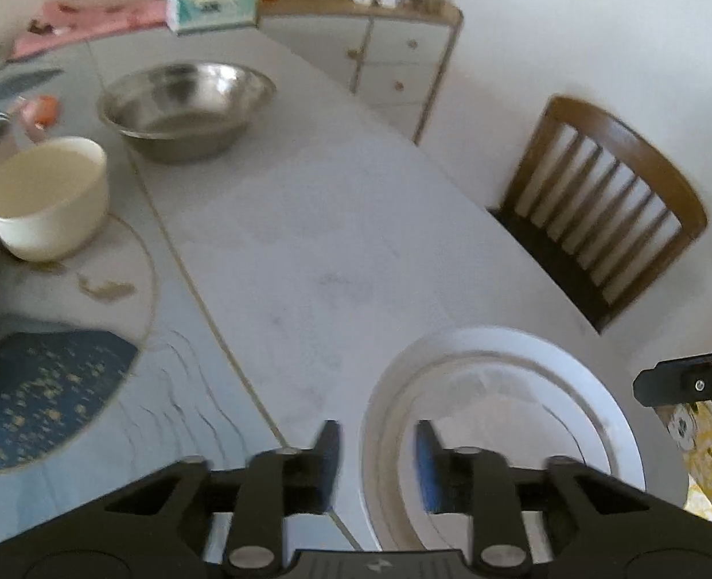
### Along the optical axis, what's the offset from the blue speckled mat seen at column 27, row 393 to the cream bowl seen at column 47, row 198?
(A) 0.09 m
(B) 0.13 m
(A) 0.09 m

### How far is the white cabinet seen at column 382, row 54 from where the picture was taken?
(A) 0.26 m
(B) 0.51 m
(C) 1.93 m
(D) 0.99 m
(D) 0.99 m

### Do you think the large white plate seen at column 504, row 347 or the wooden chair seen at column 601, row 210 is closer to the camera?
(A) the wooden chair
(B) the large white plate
(B) the large white plate

